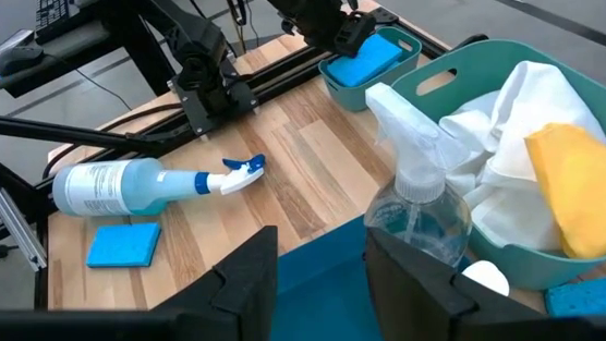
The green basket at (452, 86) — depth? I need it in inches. 18.9 in
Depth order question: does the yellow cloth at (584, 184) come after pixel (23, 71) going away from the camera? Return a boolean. false
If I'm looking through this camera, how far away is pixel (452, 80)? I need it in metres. 0.477 m
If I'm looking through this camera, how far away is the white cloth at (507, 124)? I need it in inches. 15.7 in
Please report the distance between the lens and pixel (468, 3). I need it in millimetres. 2175 mm
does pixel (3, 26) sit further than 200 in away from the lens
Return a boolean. false
